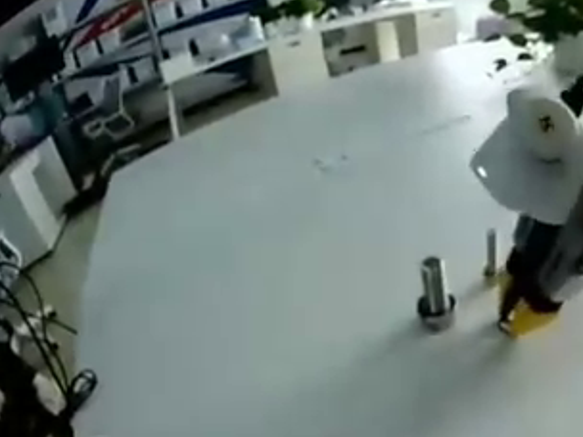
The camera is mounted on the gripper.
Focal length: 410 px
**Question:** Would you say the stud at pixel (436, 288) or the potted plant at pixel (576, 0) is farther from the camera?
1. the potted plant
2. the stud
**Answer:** 1. the potted plant

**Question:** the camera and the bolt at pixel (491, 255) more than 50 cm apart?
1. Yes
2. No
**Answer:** 2. No

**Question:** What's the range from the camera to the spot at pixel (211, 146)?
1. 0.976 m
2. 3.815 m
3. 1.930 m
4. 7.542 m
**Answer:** 1. 0.976 m

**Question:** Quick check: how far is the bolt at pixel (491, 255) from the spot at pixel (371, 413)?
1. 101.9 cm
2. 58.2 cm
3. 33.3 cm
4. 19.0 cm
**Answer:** 4. 19.0 cm

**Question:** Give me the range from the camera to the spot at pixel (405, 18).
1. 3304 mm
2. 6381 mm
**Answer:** 1. 3304 mm

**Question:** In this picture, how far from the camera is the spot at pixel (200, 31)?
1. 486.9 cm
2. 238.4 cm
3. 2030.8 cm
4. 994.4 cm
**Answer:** 1. 486.9 cm

